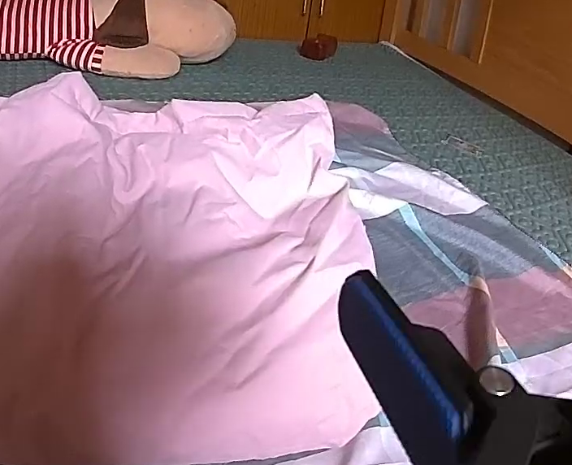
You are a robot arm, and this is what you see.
farther of the striped-shirt plush dog at x=11, y=24 and the bed at x=507, y=126: the bed
far object the spot at pixel x=483, y=34 vs the spot at pixel x=67, y=159: the spot at pixel x=483, y=34
the spot at pixel x=275, y=125 or the spot at pixel x=45, y=180 farther away: the spot at pixel x=275, y=125
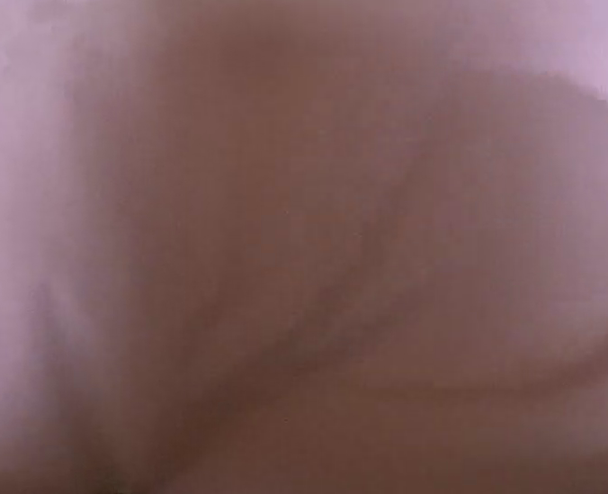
far object the large pink garment at x=331, y=237 vs the spot at pixel x=499, y=17: the spot at pixel x=499, y=17
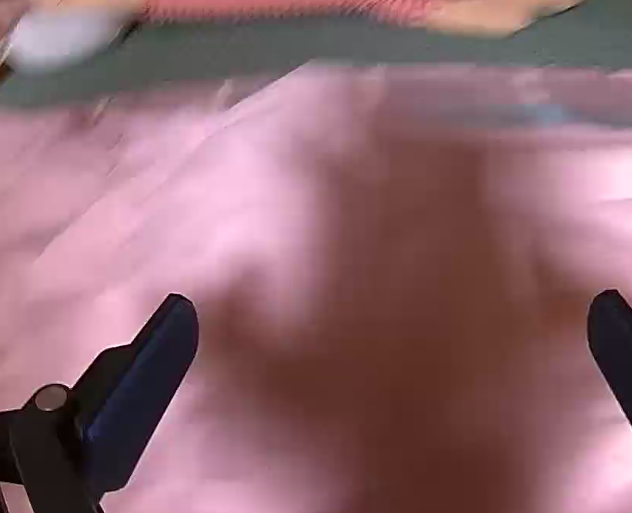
far object the spot at pixel x=128, y=57 vs the spot at pixel x=476, y=380: the spot at pixel x=128, y=57
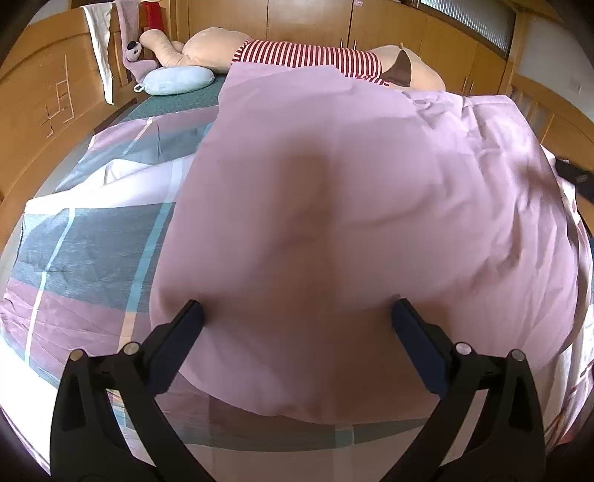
far object the large pink garment at x=334, y=208 vs the spot at pixel x=170, y=105: the spot at pixel x=170, y=105
